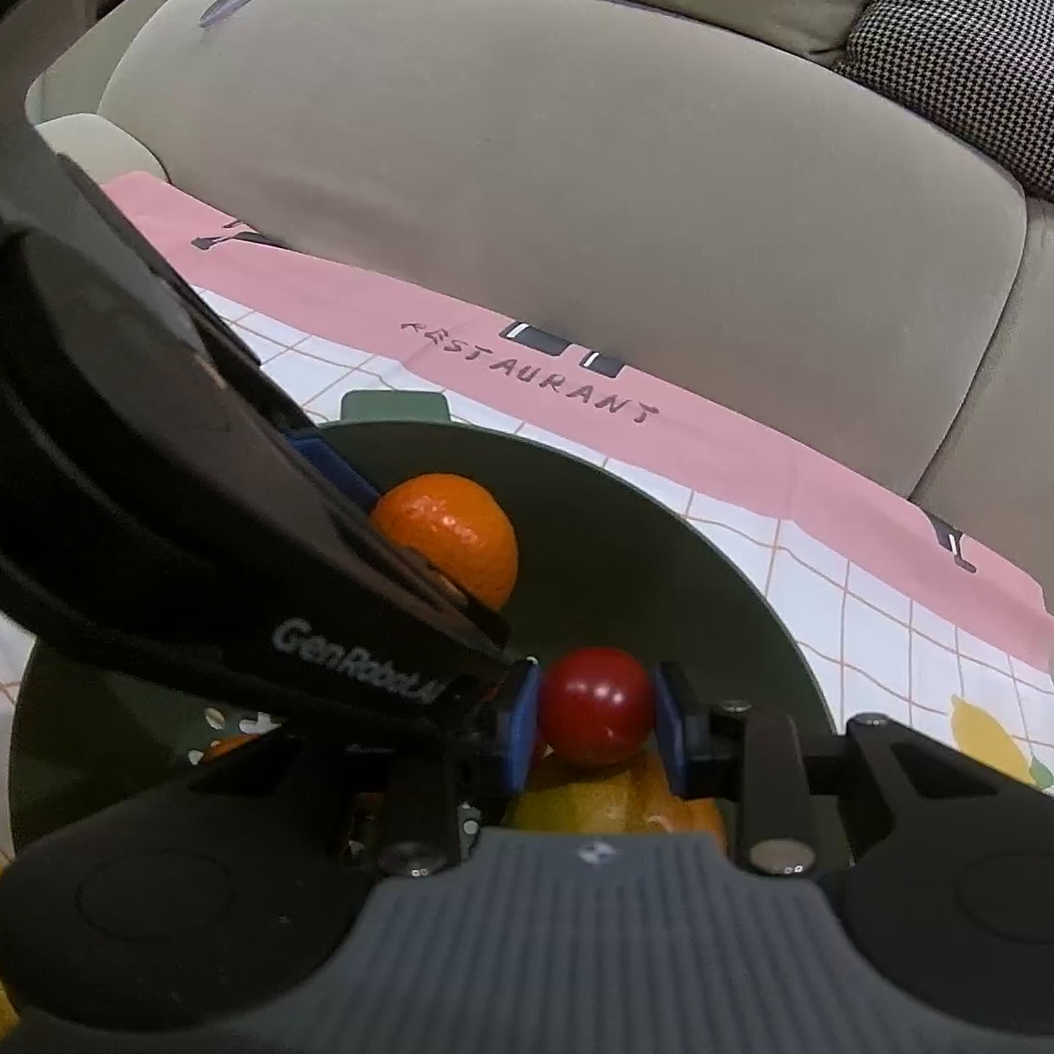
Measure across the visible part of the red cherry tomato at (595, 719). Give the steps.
True size ≈ 2.7 cm
Edges: (595, 647), (595, 766)
Apparent size = 766 − 647 = 119 px
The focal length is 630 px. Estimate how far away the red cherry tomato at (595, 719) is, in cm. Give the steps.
Distance from the camera = focal length × true size ÷ apparent size = 630 × 2.7 ÷ 119 = 14.3 cm
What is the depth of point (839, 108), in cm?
35.6
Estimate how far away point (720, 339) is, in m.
0.411
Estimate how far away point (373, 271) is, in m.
0.439
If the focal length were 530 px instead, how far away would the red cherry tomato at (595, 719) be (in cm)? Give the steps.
Distance from the camera = focal length × true size ÷ apparent size = 530 × 2.7 ÷ 119 = 12.0 cm
